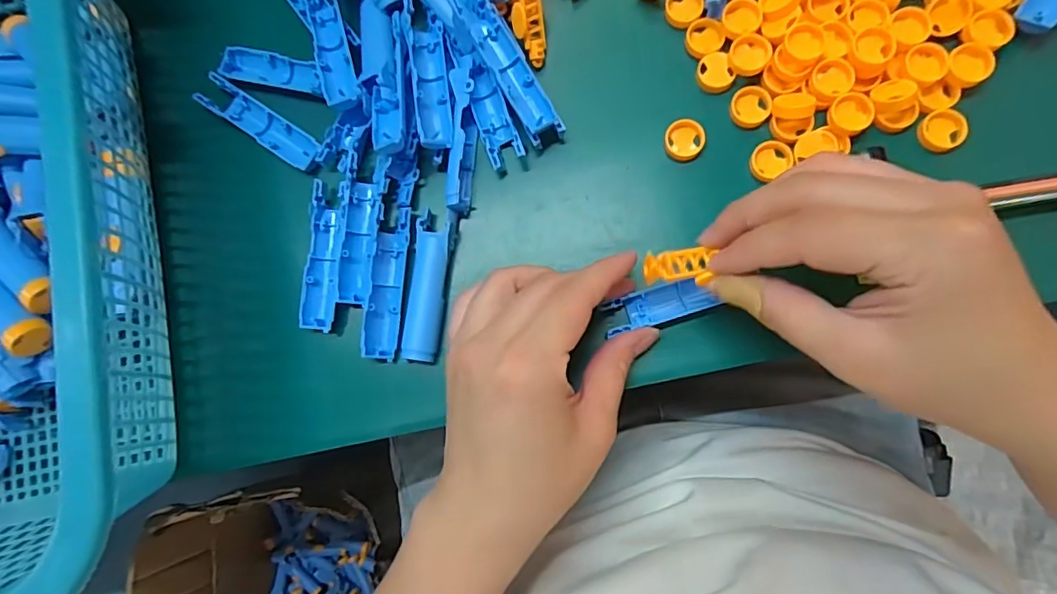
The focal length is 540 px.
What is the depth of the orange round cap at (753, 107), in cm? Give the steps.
Endpoints: (750, 85), (750, 129)
Physical span ~ 2.2 cm
Apparent span = 129 - 85 = 44 px
Depth = focal length * physical span / apparent span = 540 * 2.2 / 44 = 27.0 cm
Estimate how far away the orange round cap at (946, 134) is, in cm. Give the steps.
Endpoints: (916, 131), (969, 131)
Physical span ~ 2.6 cm
Apparent span = 969 - 916 = 53 px
Depth = focal length * physical span / apparent span = 540 * 2.6 / 53 = 26.5 cm
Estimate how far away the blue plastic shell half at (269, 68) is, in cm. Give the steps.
Endpoints: (221, 60), (320, 79)
Physical span ~ 5.6 cm
Apparent span = sqrt((320 - 221)**2 + (79 - 60)**2) = 101 px
Depth = focal length * physical span / apparent span = 540 * 5.6 / 101 = 29.9 cm
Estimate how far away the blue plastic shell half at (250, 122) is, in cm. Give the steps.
Endpoints: (195, 92), (311, 170)
Physical span ~ 7.6 cm
Apparent span = sqrt((311 - 195)**2 + (170 - 92)**2) = 140 px
Depth = focal length * physical span / apparent span = 540 * 7.6 / 140 = 29.3 cm
